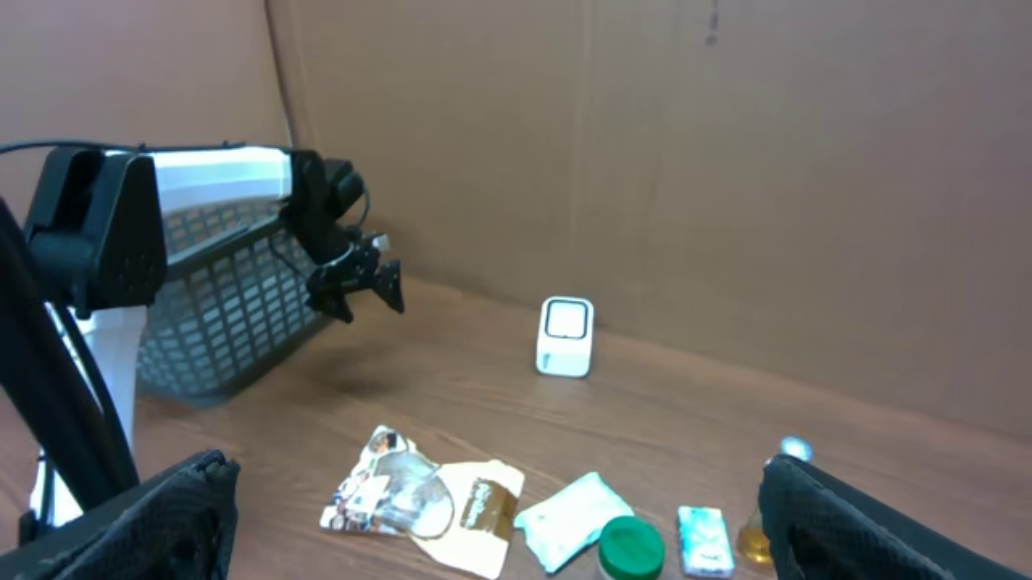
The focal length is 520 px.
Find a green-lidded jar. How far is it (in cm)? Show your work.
Location: (632, 553)
Endpoints: (599, 547), (663, 547)
Span in pixels = 663 − 599 = 64 px
Real span ≈ 6.5 cm
Depth = focal length × real span ÷ span in pixels = 520 × 6.5 ÷ 64 = 52.8 cm
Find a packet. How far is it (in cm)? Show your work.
Location: (565, 522)
Endpoints: (529, 549), (611, 488)
Span in pixels = √((611 − 529)² + (549 − 488)²) = 102 px
Real span ≈ 12.6 cm
Depth = focal length × real span ÷ span in pixels = 520 × 12.6 ÷ 102 = 64.2 cm
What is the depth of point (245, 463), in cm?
73.2
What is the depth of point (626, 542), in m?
0.537
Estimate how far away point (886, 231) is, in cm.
72.1
